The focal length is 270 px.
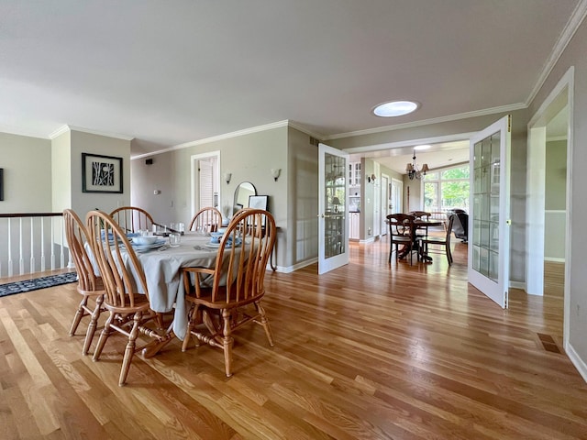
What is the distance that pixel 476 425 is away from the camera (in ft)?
4.06

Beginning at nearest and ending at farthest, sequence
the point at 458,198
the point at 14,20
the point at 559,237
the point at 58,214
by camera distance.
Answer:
the point at 14,20
the point at 58,214
the point at 559,237
the point at 458,198

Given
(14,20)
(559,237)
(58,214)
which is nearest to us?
(14,20)

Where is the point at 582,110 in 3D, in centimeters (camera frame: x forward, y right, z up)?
(166, 181, 68)

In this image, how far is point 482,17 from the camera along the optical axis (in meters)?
1.76

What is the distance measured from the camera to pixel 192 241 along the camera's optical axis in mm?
2186

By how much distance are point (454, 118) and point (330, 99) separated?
6.08 feet

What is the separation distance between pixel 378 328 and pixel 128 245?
1.95m

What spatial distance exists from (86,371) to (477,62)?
146 inches

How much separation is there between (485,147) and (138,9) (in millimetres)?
3672

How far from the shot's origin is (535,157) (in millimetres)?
3074

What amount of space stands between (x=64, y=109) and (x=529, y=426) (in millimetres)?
5219

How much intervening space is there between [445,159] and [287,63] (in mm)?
8298

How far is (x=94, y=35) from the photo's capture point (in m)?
1.93

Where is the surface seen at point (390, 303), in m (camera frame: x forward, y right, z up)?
(2.79, 1.01, -0.88)

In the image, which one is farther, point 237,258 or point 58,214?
point 58,214

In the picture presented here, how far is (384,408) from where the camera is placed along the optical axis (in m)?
1.35

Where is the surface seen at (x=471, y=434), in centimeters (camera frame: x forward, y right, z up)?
(119, 80, -96)

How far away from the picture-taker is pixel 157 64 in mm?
2346

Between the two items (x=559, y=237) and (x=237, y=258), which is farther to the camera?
(x=559, y=237)

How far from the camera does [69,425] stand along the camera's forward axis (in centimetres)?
123

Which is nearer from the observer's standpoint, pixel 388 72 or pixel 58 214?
pixel 388 72

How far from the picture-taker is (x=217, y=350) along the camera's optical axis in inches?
74.5
